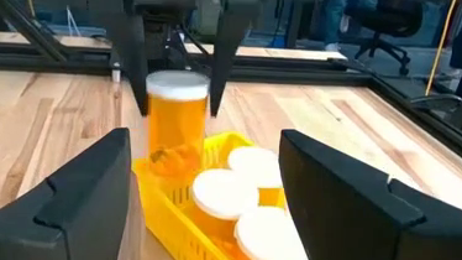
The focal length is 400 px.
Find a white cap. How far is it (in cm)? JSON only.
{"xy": [224, 193], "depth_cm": 27.0}
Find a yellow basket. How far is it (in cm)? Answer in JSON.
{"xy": [178, 233], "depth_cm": 27.0}
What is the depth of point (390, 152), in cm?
47.1
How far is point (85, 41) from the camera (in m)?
0.72
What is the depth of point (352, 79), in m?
0.66
